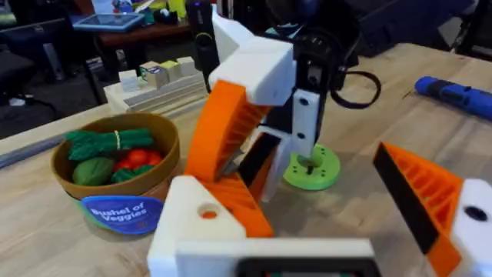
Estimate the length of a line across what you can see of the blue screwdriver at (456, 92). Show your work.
Physical span ≈ 4.5 cm
Edge pixels: (452, 106), (459, 84)
Apparent span = √((459 - 452)² + (106 - 84)²) = 23 px
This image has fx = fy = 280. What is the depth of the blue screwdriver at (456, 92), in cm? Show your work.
Depth = focal length · physical span / apparent span = 280 · 4.5 / 23 = 54.8 cm
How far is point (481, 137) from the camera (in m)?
0.477
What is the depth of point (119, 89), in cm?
53.2
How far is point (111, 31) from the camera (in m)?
1.365
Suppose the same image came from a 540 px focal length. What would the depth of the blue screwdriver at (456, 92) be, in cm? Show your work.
Depth = focal length · physical span / apparent span = 540 · 4.5 / 23 = 105.7 cm
